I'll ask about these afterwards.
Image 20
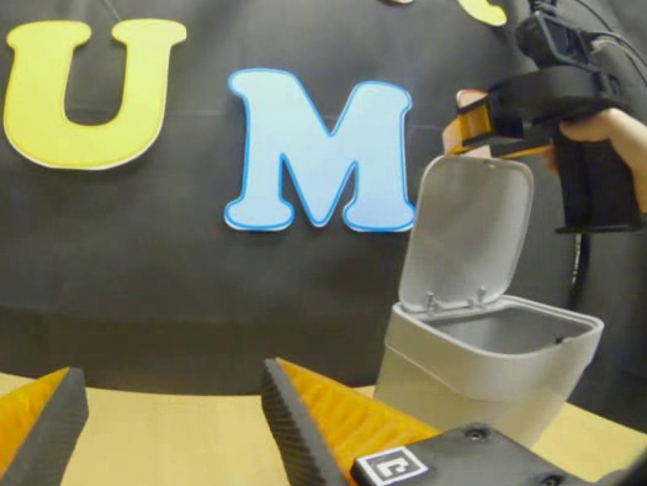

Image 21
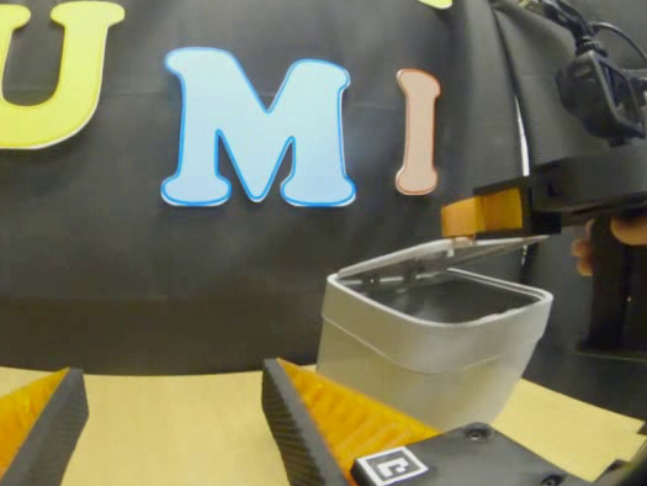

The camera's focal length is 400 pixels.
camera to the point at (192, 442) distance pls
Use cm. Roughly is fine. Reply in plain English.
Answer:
Roughly 47 centimetres from the viewpoint.
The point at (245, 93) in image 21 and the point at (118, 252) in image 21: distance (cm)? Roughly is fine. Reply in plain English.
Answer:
Around 37 centimetres, point to point.
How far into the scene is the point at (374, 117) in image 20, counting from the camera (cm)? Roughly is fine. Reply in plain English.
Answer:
It's roughly 68 centimetres from the lens.
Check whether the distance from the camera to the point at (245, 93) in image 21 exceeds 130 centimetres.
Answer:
nope
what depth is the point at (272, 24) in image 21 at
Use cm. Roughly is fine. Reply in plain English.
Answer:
Its depth is about 62 centimetres.
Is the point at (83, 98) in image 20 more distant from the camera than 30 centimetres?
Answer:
yep
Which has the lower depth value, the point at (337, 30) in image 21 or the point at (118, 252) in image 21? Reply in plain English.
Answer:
The nearer one is the point at (118, 252) in image 21.
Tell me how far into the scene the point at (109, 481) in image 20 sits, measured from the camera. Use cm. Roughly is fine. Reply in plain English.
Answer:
37 centimetres.
